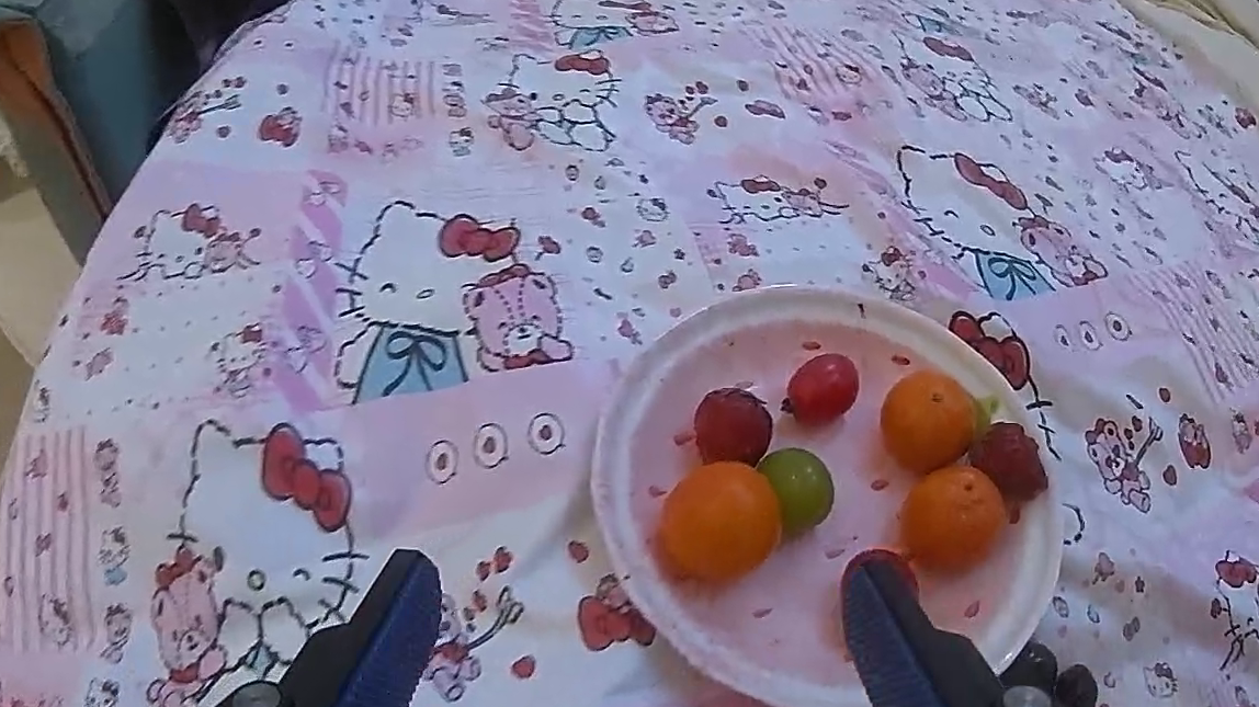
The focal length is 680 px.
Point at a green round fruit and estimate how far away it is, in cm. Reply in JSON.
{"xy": [796, 475], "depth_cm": 25.1}
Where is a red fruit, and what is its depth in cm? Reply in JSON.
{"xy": [827, 386], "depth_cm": 28.8}
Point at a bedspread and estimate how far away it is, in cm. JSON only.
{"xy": [351, 322], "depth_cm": 29.9}
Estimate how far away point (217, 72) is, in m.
0.347
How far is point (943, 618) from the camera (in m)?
0.237
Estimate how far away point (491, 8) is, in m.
0.554
